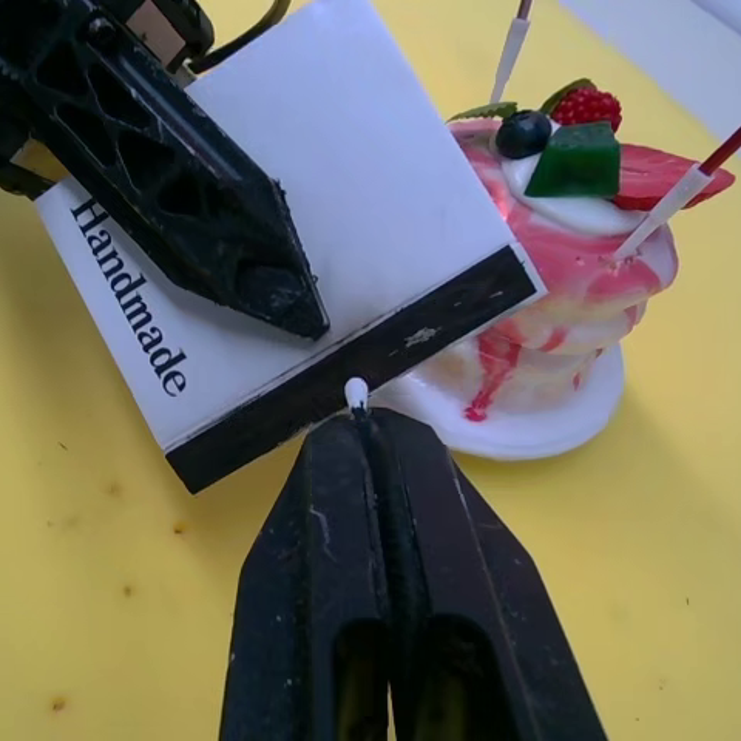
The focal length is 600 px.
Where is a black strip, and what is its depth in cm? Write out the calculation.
Position in the image: (494, 284)
Edge pixels: (179, 476), (524, 268)
Apparent size = √((524 − 179)² + (476 − 268)²) = 403 px
Physical size ≈ 8.5 cm
Depth = focal length × physical size ÷ apparent size = 600 × 8.5 ÷ 403 = 12.7 cm
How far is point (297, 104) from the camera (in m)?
0.125
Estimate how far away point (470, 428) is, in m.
0.194
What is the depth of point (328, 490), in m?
0.072
